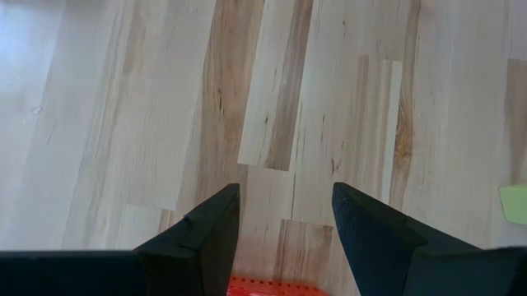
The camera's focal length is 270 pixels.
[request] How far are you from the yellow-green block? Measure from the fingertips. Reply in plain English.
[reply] The gap between the jaw tips and the yellow-green block is about 22.1 centimeters.
